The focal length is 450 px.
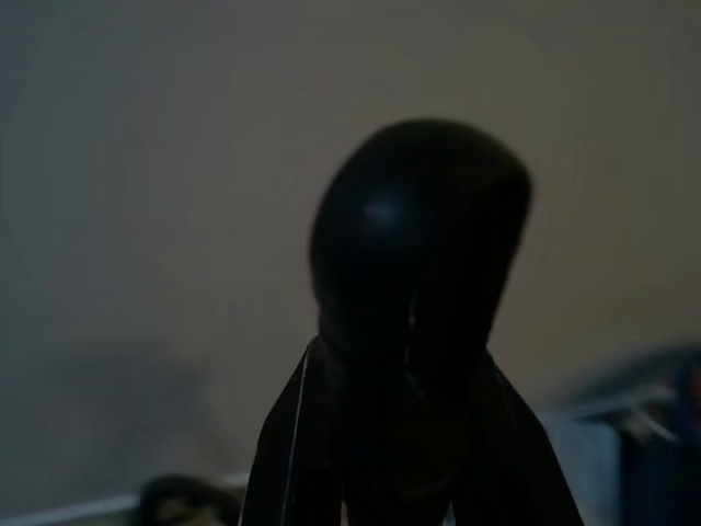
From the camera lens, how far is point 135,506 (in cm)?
53.7

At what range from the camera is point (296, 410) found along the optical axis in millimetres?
73

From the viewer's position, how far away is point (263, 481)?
0.212 feet

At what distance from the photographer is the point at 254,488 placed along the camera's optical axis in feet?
0.212

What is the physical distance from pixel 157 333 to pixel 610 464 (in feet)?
1.755

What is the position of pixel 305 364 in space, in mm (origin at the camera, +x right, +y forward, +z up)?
(-8, 82, -20)

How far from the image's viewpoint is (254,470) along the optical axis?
6.7 centimetres

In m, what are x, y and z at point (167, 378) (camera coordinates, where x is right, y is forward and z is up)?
(-0.165, 0.403, -0.110)

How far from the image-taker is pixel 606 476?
20.75 inches

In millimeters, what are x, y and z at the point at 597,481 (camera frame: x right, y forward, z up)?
(300, 528, -268)

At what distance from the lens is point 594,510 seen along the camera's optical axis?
20.51 inches

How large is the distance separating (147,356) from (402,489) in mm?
365

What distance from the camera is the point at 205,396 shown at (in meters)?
0.428

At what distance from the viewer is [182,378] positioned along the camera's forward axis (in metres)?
0.407
